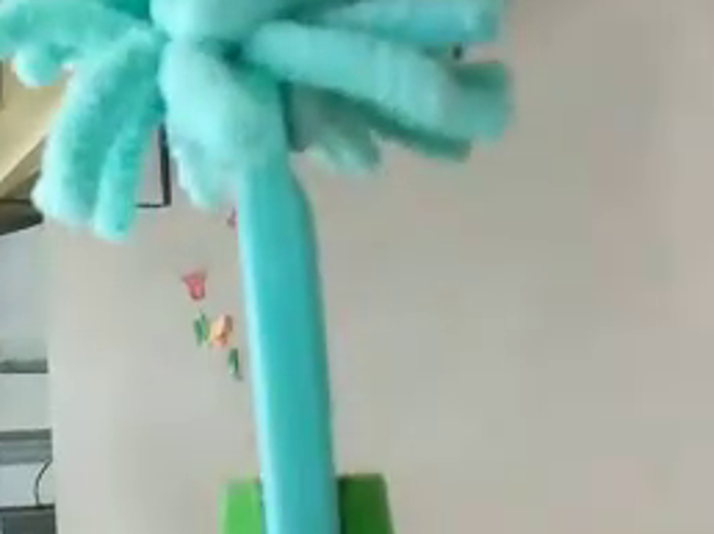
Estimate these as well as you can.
1. For the log: distance between the point at (175, 333) and the point at (491, 377)? In m, please.
0.392
2. For the log: distance between the point at (366, 424) and the point at (200, 493)? In m, please.
0.250
3. For the log: distance between the point at (480, 521) and the point at (693, 532)? In m, please.
0.136
4. what is distance of the point at (480, 521) to the camera
In m, please.
0.495
5. Okay, how far behind the point at (693, 532) does the point at (366, 424) sit? In m, please.
0.198
6. Quick one: depth of the point at (200, 493)? In m, please.
0.776
